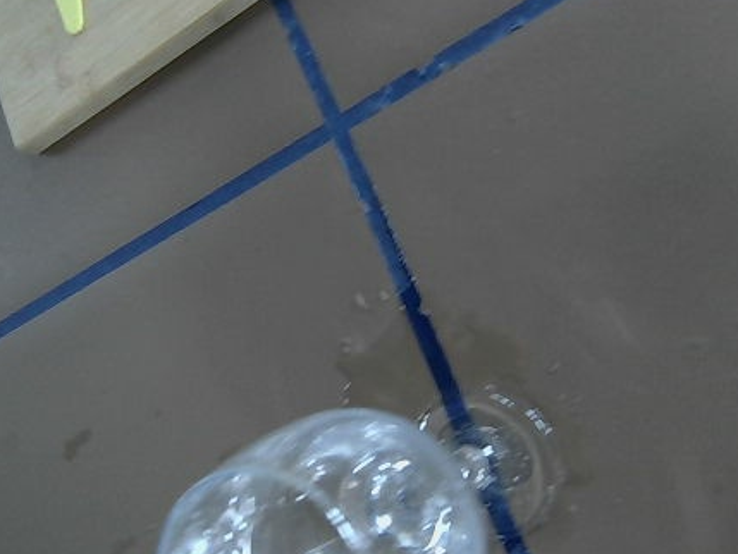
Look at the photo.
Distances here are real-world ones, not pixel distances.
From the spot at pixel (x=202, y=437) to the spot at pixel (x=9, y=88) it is 24.4 cm.
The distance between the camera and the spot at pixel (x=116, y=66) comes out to 44.5 cm.
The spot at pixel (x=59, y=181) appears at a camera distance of 48.1 cm.
